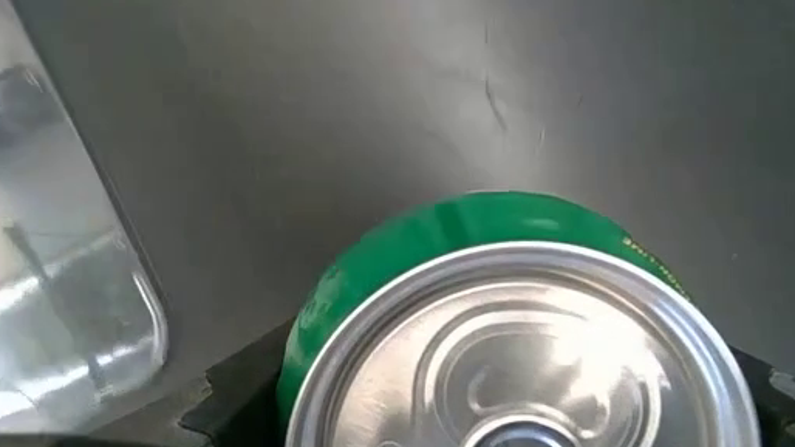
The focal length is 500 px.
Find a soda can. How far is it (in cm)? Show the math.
Location: (514, 392)
Endpoints: (285, 358), (732, 358)
Apparent size = 732 − 285 = 447 px
Actual size ≈ 6.0 cm
Distance from the camera = focal length × actual size / apparent size = 500 × 6.0 / 447 = 6.7 cm
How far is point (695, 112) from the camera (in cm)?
19.7
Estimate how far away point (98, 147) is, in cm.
20.5
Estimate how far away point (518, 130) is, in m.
0.200
